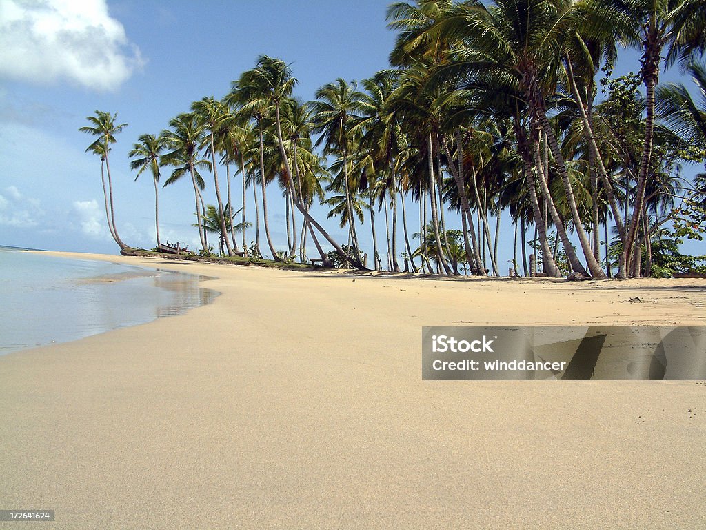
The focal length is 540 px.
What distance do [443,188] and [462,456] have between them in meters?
33.9

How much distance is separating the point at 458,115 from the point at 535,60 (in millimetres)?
3651

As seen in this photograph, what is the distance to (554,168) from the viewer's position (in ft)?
83.6

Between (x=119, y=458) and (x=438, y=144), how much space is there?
24.4m

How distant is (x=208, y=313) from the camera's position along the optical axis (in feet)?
25.8

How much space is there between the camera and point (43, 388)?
3482 millimetres

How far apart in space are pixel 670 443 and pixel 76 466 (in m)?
2.61

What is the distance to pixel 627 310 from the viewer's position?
7.26m

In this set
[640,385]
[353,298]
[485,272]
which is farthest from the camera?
[485,272]

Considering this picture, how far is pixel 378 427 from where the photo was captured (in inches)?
107

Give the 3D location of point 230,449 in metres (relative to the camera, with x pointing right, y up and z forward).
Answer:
(-0.55, -0.83, 2.44)

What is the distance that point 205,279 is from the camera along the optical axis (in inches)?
735

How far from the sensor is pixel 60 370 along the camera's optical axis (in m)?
4.03

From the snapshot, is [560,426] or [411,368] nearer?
[560,426]

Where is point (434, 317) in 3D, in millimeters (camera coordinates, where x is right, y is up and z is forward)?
(1042, -664, 6898)

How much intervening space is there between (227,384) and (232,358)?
34.2 inches

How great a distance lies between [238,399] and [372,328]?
2.94 m

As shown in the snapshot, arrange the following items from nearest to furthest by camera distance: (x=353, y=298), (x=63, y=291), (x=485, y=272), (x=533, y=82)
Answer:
(x=353, y=298) < (x=63, y=291) < (x=533, y=82) < (x=485, y=272)

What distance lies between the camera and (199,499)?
2.00 meters

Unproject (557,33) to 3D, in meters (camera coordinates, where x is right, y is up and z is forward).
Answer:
(5.98, 6.76, 15.80)

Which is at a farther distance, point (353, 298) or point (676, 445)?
point (353, 298)

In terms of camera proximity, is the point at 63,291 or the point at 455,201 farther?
the point at 455,201

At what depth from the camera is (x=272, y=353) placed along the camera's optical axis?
463cm
